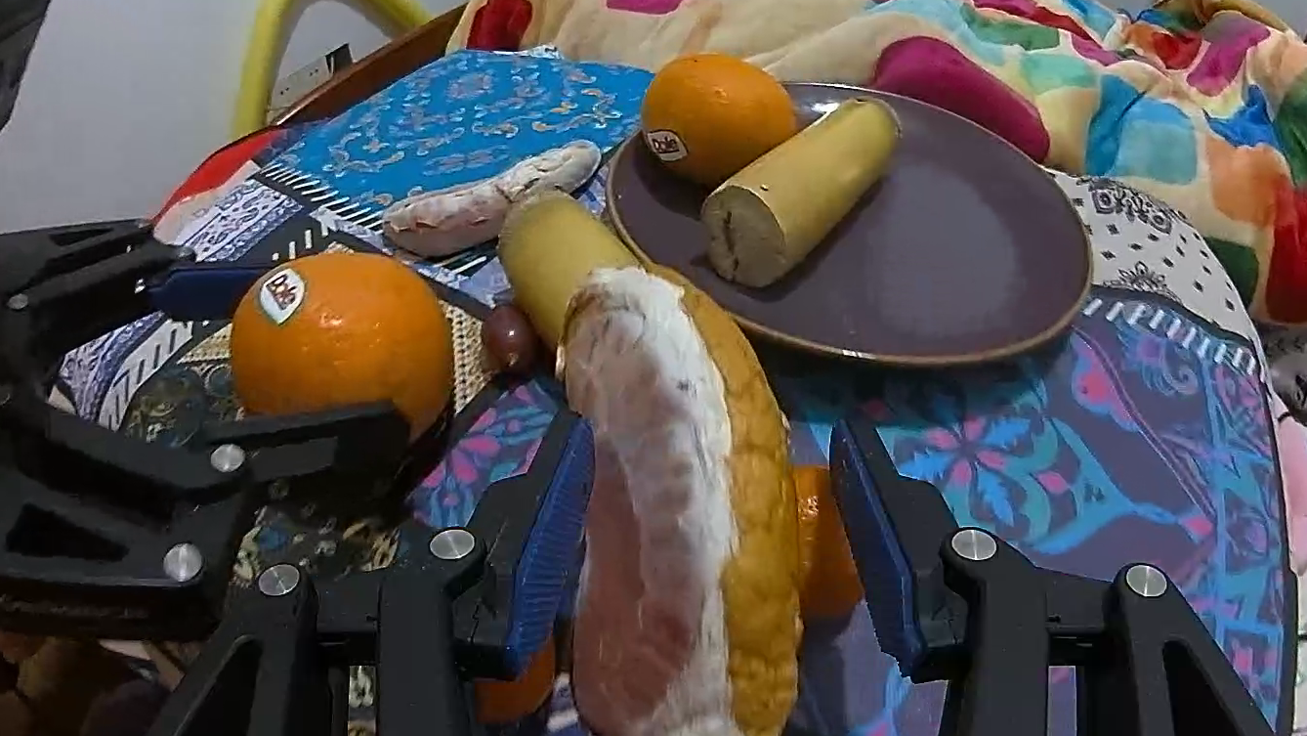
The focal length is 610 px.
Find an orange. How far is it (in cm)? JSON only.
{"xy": [711, 109], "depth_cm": 21.9}
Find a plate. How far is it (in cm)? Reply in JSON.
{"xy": [960, 259], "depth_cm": 21.9}
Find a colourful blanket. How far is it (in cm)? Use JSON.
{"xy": [1042, 65], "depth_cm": 48.9}
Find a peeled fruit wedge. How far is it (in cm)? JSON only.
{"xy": [689, 590], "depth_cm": 9.2}
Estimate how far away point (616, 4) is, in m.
0.577
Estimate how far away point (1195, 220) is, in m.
0.382
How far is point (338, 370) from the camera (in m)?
0.120
